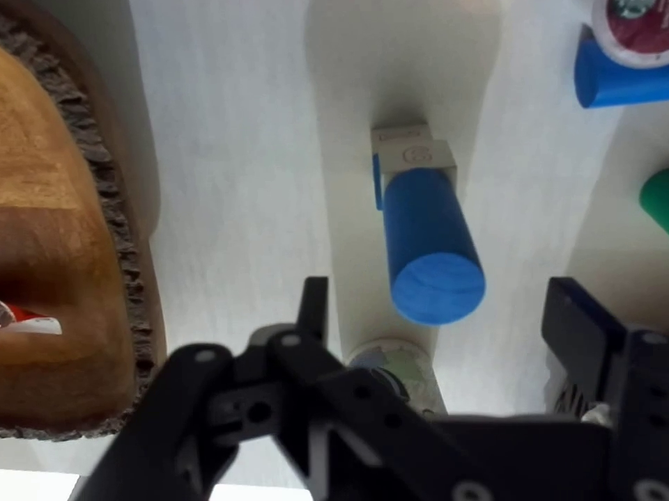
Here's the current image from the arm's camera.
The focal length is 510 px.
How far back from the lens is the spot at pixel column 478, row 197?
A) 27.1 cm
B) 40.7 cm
A
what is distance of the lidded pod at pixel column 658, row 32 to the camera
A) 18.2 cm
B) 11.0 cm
A
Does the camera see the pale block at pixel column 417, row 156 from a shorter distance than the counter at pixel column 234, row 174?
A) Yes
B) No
A
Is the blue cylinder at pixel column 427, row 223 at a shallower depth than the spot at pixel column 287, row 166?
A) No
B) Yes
B
